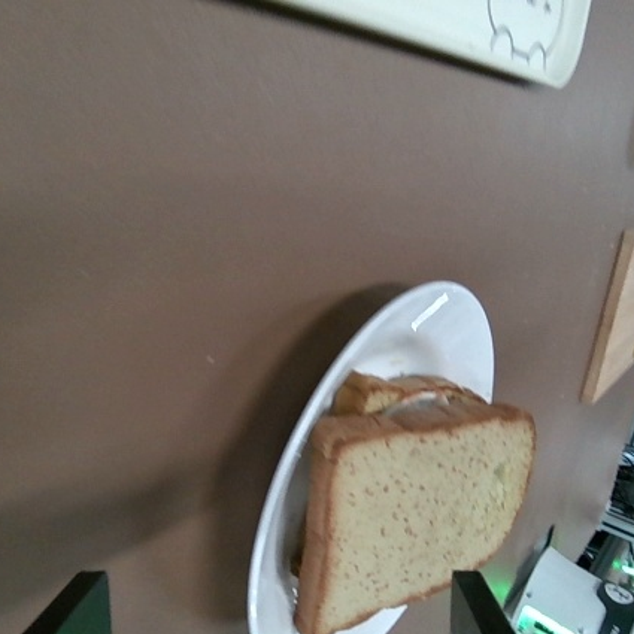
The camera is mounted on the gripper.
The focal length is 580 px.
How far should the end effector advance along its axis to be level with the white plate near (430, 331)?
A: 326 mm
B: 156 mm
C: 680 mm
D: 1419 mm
B
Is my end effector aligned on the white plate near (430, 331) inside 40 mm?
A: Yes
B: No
B
